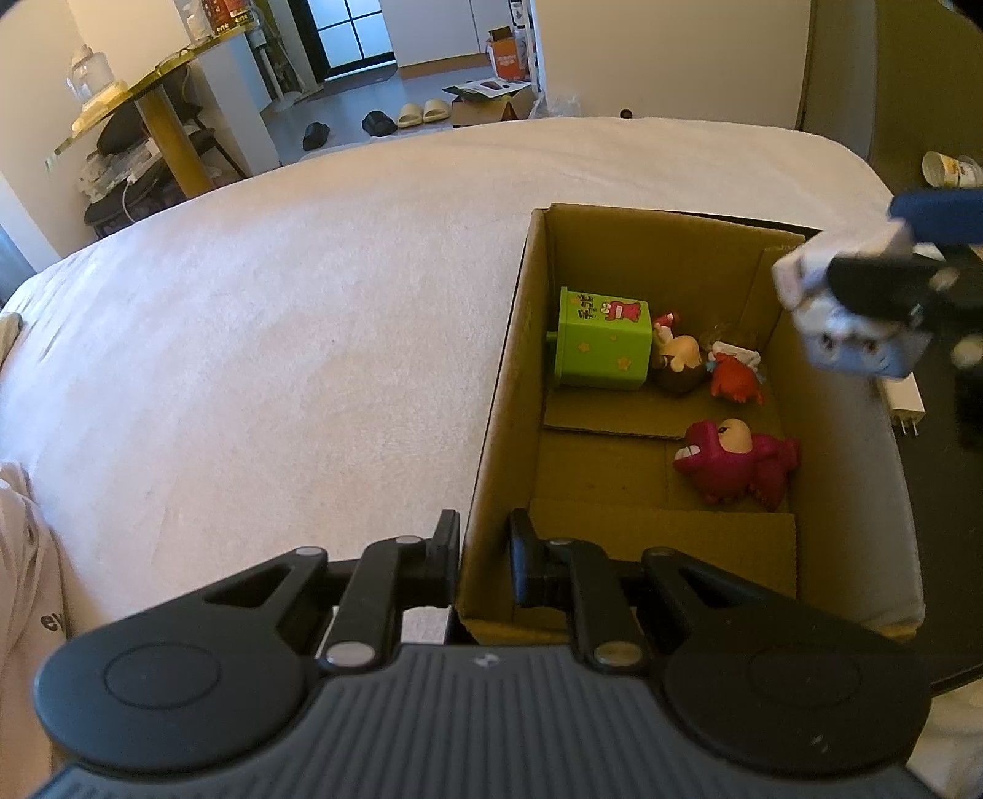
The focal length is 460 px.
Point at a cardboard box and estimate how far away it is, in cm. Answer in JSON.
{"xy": [513, 106], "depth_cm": 119.1}
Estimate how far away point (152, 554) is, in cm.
24.7
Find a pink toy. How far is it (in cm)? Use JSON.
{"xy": [728, 461], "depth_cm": 18.7}
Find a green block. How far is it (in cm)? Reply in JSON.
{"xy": [602, 337], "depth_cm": 21.6}
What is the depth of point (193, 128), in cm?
109.7
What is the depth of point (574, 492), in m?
0.22
